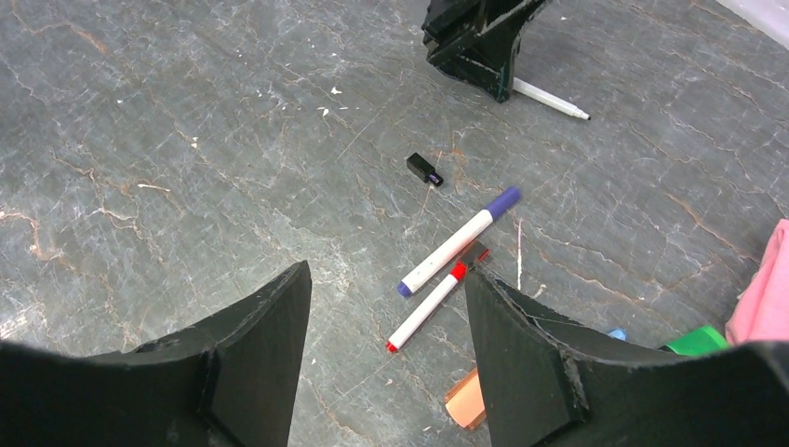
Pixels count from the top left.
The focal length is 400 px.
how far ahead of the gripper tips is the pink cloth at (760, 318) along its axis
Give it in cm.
Approximately 3.1 cm.
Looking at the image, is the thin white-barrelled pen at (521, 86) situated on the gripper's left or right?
Going by the photo, right.
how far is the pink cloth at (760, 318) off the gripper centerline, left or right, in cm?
Around 23.3 cm right.
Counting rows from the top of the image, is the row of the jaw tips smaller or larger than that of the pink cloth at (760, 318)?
The row number is smaller for the jaw tips.
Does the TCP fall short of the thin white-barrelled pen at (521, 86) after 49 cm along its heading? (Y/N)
N
